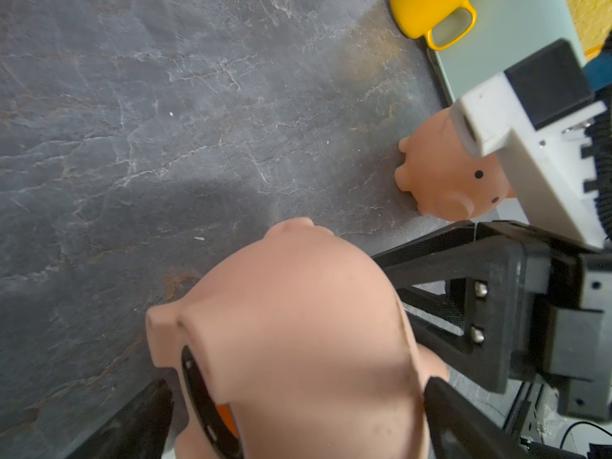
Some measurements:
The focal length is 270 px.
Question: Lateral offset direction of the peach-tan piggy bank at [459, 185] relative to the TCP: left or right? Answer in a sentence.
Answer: The side of the gripper that the peach-tan piggy bank at [459, 185] is on is the right.

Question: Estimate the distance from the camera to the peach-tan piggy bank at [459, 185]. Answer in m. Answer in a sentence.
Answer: The peach-tan piggy bank at [459, 185] lies at roughly 0.261 m from the camera.

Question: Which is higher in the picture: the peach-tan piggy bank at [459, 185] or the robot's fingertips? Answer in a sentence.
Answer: In the picture, the peach-tan piggy bank at [459, 185] appears higher than the robot's fingertips.

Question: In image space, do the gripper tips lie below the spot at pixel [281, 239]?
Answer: Yes.

